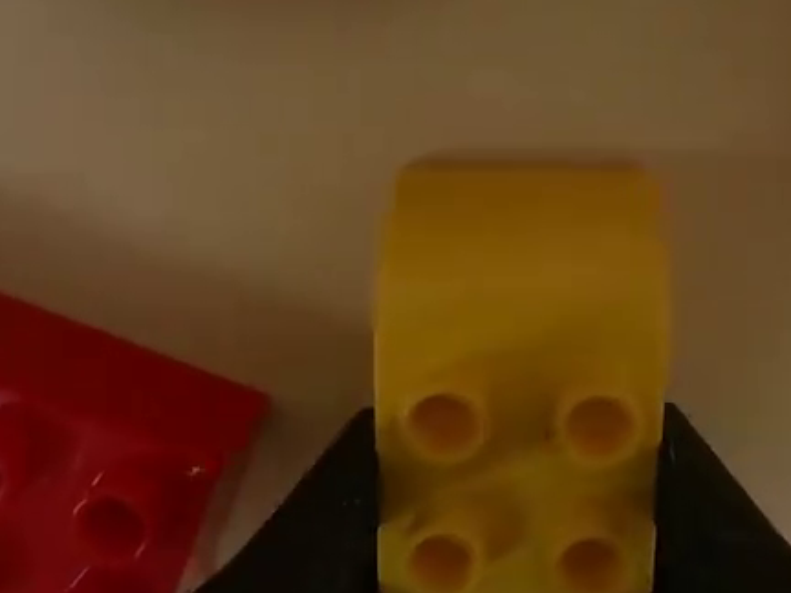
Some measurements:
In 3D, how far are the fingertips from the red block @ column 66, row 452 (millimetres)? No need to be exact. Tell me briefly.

About 53 mm.

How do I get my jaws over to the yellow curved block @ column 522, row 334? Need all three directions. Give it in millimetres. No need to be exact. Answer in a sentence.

The fingertips need to go 2 mm right, 24 mm up and 6 mm back.

